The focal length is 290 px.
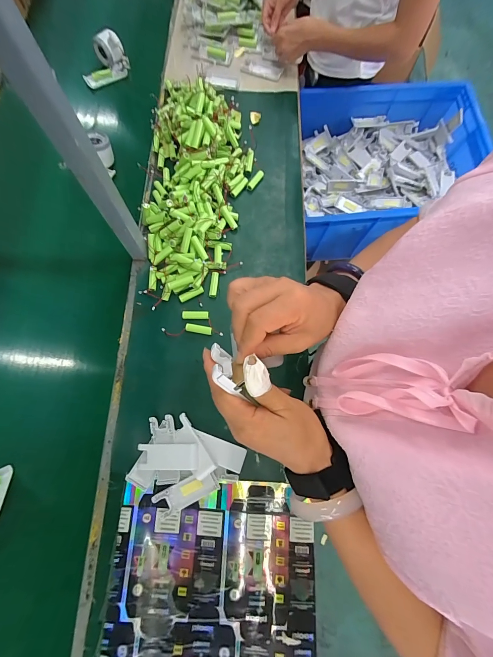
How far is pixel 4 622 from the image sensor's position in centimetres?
50.3

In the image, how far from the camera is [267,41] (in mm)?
752

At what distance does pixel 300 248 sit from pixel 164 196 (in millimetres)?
312

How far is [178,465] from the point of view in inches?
18.44

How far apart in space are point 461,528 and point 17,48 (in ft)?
1.582

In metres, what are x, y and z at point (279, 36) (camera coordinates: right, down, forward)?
(0.076, -0.683, 0.682)

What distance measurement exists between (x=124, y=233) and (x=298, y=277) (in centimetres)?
33.1

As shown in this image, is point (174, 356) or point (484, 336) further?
point (174, 356)

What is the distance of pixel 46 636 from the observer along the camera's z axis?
0.522 metres

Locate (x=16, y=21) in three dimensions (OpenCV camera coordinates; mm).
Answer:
(-194, -259, 246)

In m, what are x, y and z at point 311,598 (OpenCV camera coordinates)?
(0.100, 0.412, 0.445)

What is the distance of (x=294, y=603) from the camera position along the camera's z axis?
444mm

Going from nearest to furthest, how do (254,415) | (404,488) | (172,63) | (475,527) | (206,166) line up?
(475,527) → (404,488) → (254,415) → (206,166) → (172,63)

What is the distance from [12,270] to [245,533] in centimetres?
68.6

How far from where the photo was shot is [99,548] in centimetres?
45.9

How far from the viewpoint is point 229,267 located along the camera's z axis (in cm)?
58.5

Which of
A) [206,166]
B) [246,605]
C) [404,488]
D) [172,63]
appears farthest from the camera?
[172,63]

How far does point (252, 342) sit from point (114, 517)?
0.427m

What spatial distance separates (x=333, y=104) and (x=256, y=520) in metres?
1.017

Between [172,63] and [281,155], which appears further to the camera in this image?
[172,63]

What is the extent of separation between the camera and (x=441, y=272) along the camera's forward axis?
21.2cm

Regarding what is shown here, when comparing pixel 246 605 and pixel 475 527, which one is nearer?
pixel 475 527

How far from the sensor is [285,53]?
69.1cm
